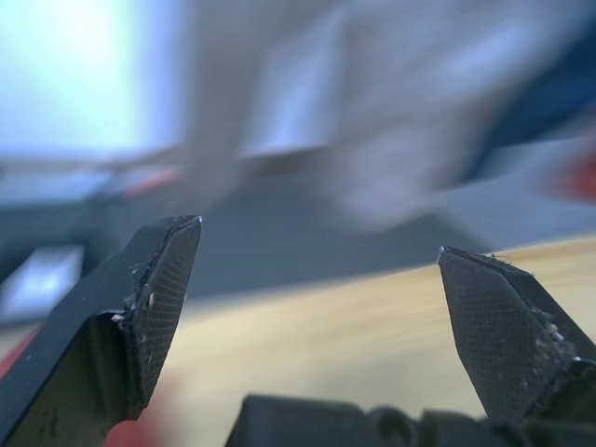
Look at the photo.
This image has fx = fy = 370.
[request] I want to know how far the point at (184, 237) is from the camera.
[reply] Roughly 3.4 in
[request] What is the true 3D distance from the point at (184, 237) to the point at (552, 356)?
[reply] Roughly 3.0 in
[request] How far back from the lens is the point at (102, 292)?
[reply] Roughly 2.4 in
